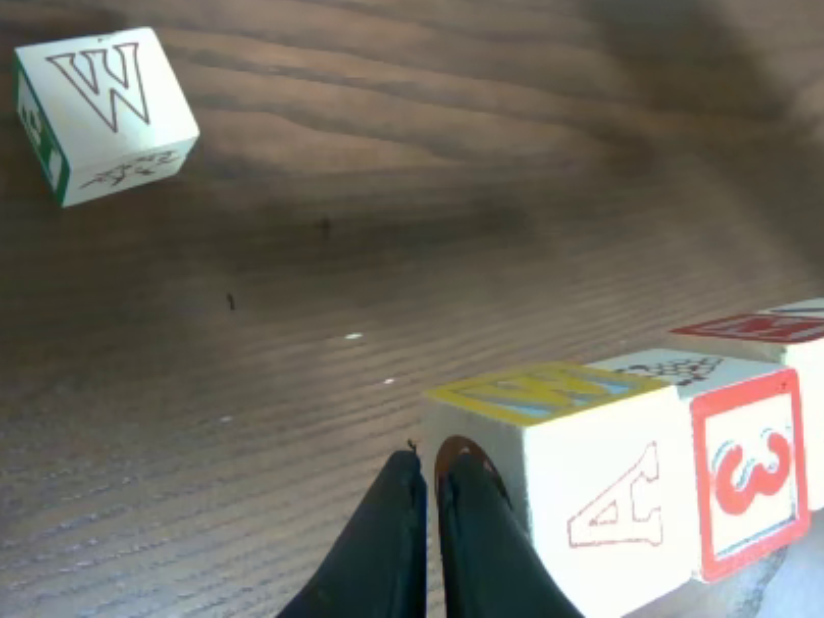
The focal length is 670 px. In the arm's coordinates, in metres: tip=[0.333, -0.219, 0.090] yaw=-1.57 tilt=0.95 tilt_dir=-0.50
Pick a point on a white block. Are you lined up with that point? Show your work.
White block: at (103, 111)
Going straight down, the gripper lands at: (222, 484)
Error right in the image ≈ -0.046 m
Error up in the image ≈ 0.078 m
Image right, in the arm's axes = (cos(yaw), sin(yaw)) = (cos(-1.57), sin(-1.57)) = (0.001, -1.000)
Image up, in the arm's axes = (-sin(yaw), cos(yaw)) = (1.000, 0.001)
Move = error right · image right + error up · image up = -0.046 · (0.001, -1.000) + 0.078 · (1.000, 0.001) = (0.078, 0.046) m
New position = tip + move = (0.333, -0.219) + (0.078, 0.046) = (0.411, -0.173) m
Length of the move = √(0.078² + 0.046²) = 0.091 m
Lined up (within 0.02 m)? 0.091 ≥ 0.02, so no
